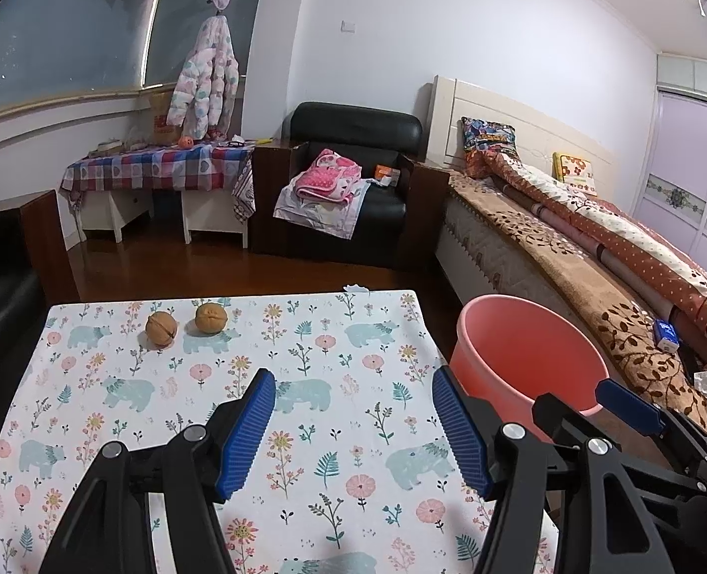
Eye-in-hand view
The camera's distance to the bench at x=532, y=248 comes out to 0.748m.
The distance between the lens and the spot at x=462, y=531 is 0.166m.
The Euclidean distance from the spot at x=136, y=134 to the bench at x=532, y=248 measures 2.481m.
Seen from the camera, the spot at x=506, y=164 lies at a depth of 1.319m.
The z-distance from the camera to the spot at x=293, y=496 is 0.186m.
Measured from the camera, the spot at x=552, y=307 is 0.640m away.
